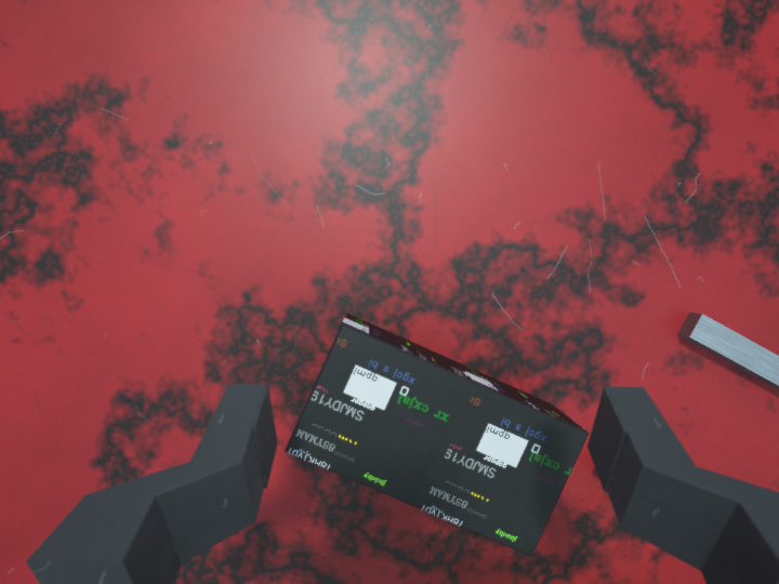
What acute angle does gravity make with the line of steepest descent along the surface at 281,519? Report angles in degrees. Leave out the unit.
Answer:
90
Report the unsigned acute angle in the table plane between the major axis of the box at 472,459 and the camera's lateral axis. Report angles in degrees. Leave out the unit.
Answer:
24
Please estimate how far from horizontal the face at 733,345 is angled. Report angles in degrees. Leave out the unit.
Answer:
0
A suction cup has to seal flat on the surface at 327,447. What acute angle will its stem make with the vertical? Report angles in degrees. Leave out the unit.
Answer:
0
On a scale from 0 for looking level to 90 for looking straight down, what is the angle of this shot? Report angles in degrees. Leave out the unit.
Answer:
87
